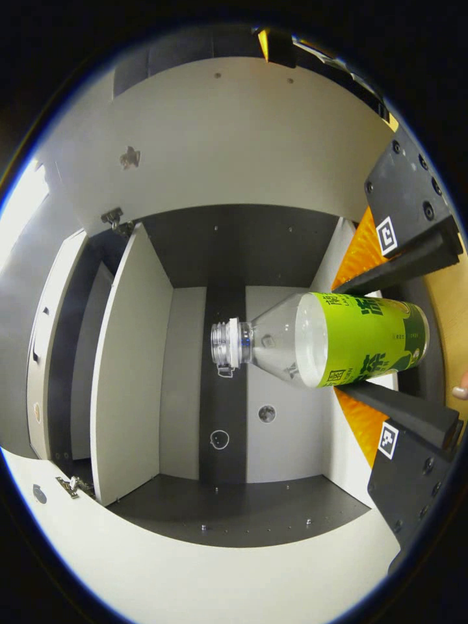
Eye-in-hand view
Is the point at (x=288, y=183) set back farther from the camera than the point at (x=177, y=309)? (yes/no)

No

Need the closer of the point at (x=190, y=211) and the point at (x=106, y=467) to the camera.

The point at (x=106, y=467)

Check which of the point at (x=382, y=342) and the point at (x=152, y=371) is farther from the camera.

The point at (x=152, y=371)

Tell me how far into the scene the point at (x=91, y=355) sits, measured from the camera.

37.0 cm

